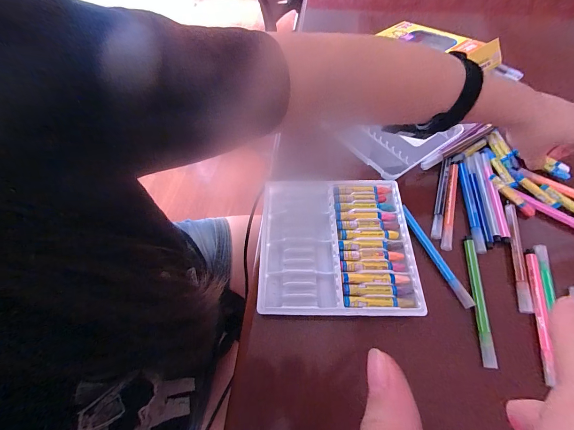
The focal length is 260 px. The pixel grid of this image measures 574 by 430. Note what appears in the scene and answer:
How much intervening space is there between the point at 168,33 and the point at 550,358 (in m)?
0.405

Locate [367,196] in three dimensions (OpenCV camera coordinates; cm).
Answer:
(10.0, -2.3, 32.7)

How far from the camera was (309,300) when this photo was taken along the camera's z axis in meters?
0.275

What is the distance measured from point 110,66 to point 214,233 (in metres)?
0.377

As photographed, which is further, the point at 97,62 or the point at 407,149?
the point at 407,149

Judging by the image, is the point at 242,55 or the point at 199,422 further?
the point at 199,422

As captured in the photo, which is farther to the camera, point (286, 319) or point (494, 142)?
point (494, 142)

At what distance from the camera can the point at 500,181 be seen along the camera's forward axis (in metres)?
0.333

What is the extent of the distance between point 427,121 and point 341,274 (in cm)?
18.8

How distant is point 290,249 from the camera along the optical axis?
0.303 metres

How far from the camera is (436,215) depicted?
0.322 metres

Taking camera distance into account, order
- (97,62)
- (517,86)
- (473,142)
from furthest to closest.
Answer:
1. (473,142)
2. (517,86)
3. (97,62)

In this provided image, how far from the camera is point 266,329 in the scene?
29.5 cm

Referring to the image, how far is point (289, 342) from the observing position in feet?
0.938

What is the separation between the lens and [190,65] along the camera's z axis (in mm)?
199

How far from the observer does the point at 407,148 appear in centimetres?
38.6

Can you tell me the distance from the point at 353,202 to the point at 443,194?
11.8cm

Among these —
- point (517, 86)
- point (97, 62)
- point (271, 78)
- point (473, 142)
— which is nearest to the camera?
point (97, 62)

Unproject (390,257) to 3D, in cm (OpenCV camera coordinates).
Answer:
(11.3, 4.7, 28.9)

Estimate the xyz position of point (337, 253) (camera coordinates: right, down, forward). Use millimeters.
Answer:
(56, 43, 290)

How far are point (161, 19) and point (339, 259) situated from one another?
0.251 m

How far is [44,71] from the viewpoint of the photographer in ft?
0.583

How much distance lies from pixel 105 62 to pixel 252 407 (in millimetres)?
319
